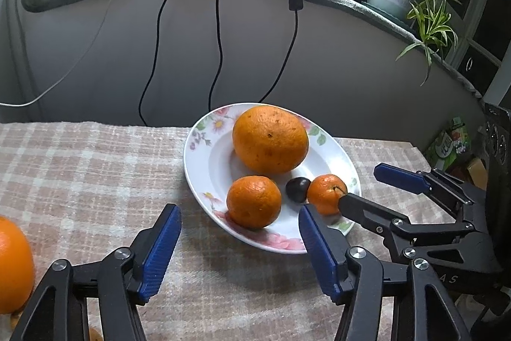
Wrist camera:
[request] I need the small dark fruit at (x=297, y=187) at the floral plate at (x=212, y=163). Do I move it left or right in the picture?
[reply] left
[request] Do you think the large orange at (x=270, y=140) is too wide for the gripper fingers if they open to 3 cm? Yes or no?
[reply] yes
